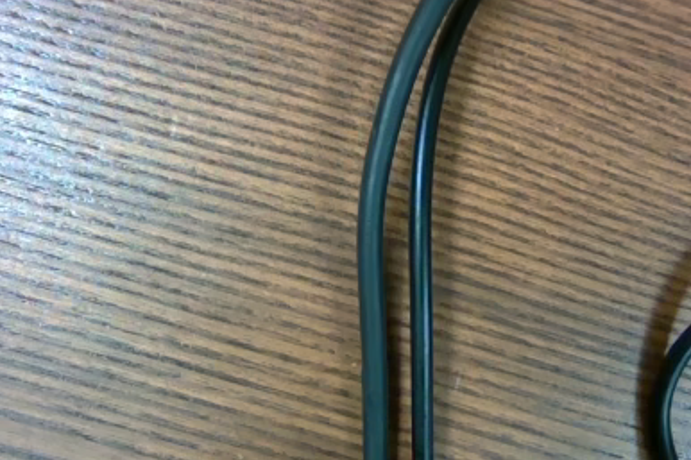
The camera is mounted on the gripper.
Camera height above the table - 97 millimeters
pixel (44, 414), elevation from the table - 0 millimeters
